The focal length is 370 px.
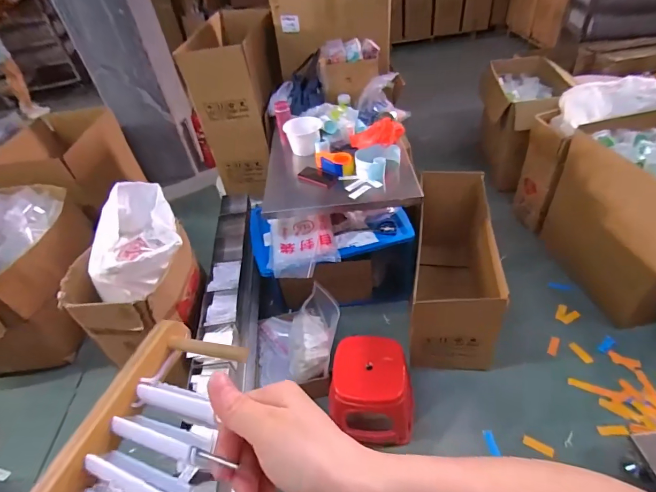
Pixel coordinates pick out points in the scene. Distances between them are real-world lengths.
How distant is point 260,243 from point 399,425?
837mm

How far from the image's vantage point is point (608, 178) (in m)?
1.33

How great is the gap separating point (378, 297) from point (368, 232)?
37.8 centimetres

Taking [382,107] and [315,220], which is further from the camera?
[382,107]

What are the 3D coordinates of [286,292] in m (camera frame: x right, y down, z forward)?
(-0.183, 0.207, 1.627)

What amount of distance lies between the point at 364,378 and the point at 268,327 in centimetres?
49.9

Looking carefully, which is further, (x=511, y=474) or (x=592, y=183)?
(x=592, y=183)

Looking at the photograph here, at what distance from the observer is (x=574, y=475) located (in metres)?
0.24

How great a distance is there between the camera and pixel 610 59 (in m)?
2.12

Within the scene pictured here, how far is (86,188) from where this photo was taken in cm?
178.9

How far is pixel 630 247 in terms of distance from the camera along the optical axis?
4.335 feet

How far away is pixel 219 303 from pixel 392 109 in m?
1.19

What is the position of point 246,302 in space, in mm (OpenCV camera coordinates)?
(-315, 218, 1420)

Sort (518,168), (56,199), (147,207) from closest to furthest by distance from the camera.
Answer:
(147,207) < (56,199) < (518,168)

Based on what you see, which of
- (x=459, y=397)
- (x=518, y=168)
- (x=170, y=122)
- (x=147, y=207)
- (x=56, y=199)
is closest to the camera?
(x=459, y=397)

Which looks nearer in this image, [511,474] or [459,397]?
[511,474]

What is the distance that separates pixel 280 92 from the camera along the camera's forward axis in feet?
6.06

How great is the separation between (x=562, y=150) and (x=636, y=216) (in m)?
0.49

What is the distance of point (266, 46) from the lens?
2017 millimetres

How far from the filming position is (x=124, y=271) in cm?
114.1

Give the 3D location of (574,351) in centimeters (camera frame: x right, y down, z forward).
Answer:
(97.9, 41.7, 145.9)

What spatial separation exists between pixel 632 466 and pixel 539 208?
3.806ft

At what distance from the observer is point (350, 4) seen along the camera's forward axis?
1740 mm
